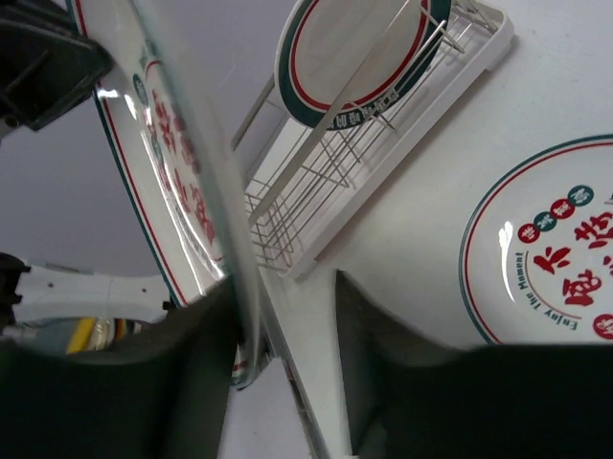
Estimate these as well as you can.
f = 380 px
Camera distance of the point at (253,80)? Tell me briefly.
The depth of the point at (253,80) is 73.5 cm.
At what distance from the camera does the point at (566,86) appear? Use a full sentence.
In this image, the depth of the point at (566,86) is roughly 34.6 cm.
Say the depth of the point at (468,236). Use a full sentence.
From the viewpoint of this photo, the point at (468,236) is 38.3 cm away.
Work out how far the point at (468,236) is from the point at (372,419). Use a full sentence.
distance from the point at (468,236) to the point at (372,419) is roughly 35.7 cm
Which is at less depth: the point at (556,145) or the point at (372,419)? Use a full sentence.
From the camera's viewpoint, the closer of the point at (556,145) and the point at (372,419) is the point at (372,419).
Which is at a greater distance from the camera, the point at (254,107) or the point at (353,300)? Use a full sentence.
Given the point at (254,107) and the point at (353,300), the farther one from the lens is the point at (254,107).
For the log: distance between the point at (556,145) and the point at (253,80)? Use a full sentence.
The segment joining the point at (556,145) and the point at (253,80) has a length of 56.8 cm.
